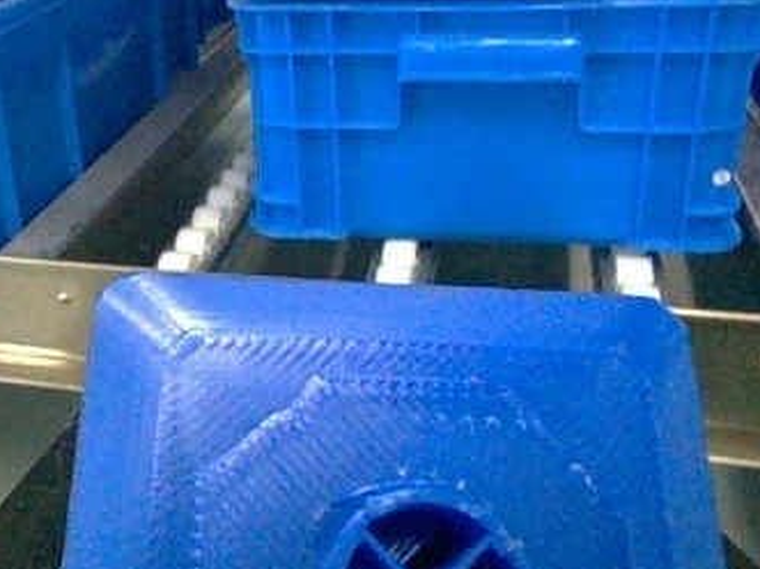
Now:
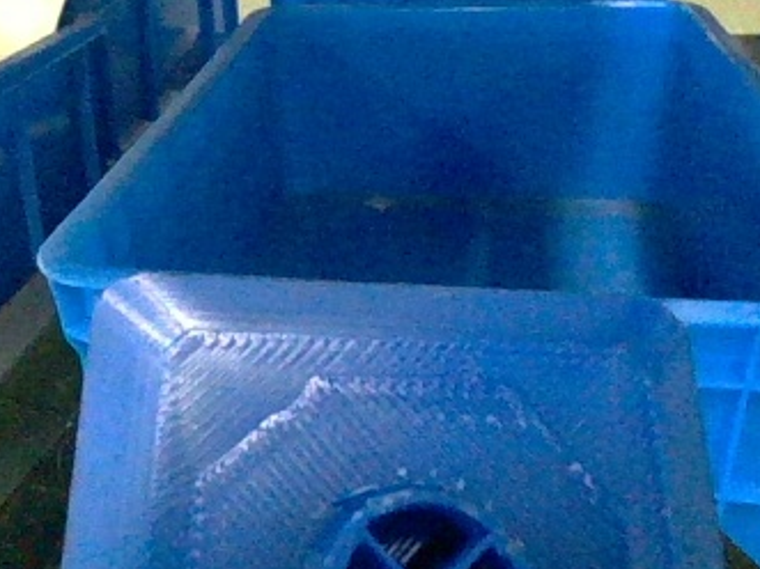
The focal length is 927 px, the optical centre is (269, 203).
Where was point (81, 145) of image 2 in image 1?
[185, 18]
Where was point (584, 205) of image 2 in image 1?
hidden
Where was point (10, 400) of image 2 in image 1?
[161, 166]
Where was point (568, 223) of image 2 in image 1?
hidden
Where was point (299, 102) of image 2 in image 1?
out of view
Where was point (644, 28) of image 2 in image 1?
out of view
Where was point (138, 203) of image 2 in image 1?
out of view
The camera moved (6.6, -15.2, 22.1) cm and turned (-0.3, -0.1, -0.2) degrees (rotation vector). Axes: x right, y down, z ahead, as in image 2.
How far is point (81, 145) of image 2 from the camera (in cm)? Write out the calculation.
Match in image 1: (185, 18)
Lens distortion: small
Without the rotation = (185, 18) rotated by (0.3, 0.1, 0.2) degrees = (187, 13)
Parallax in y = 13 − 145 = -132 px
Pixels from centre = 13 − 203 = -190 px
Depth = (focal length × move down − pixels from centre × move ahead) / parallax = (927 × (-15.2) − (-190) × 22.1) / (-132) = (-14090.4 − (-4199)) / (-132) = -9891.4 / (-132) = 74.9 cm
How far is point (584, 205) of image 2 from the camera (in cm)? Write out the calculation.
Match in image 1: hidden, so can't triangulate
Estimated depth ≈ 71.7 cm
